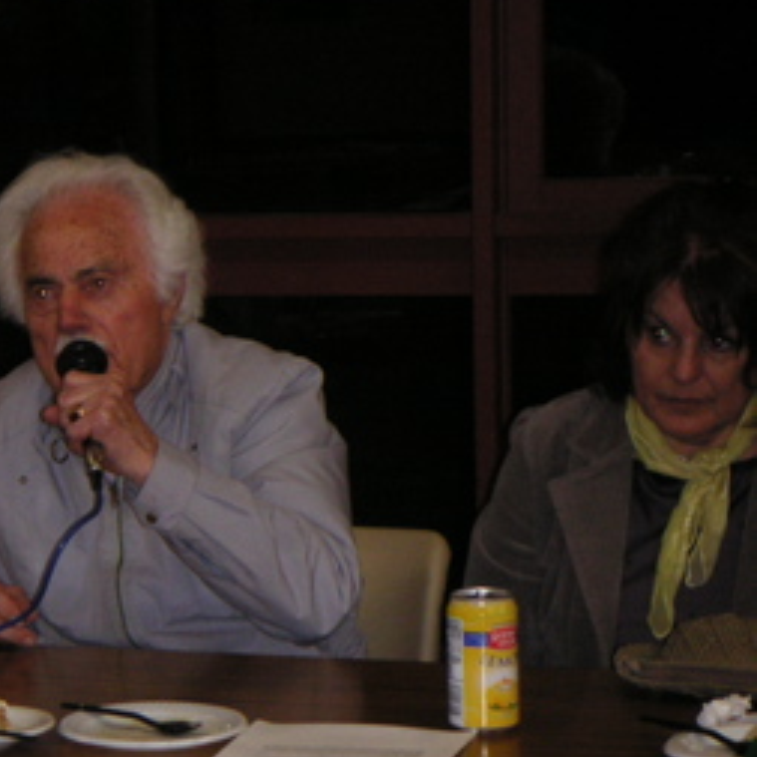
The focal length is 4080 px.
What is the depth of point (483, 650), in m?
3.831
